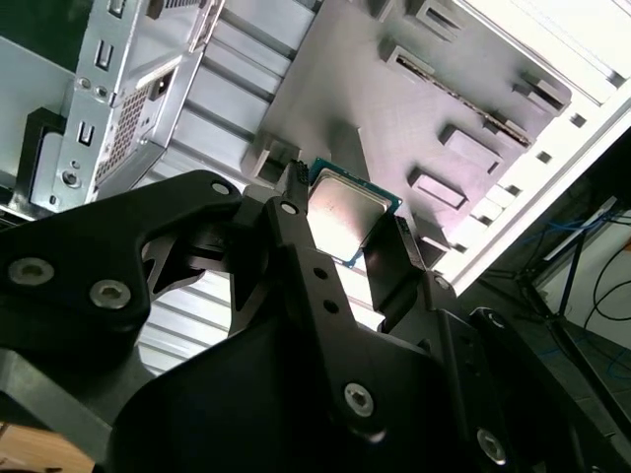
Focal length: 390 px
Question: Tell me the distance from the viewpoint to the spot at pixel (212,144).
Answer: 0.36 meters

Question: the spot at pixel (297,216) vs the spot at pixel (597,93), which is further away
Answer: the spot at pixel (597,93)

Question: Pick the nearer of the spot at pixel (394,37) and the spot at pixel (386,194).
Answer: the spot at pixel (386,194)

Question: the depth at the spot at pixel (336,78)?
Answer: 0.32 meters

